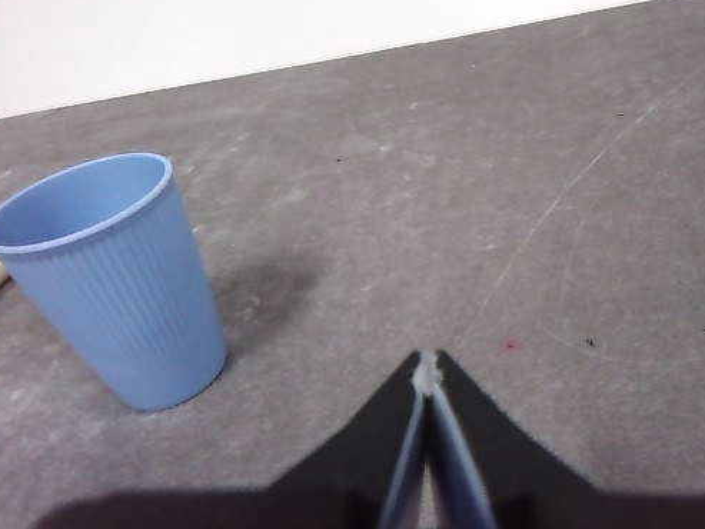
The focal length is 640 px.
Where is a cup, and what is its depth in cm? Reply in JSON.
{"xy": [95, 240], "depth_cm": 25.0}
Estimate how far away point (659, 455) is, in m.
0.240
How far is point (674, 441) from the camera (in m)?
0.244
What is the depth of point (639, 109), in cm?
47.9
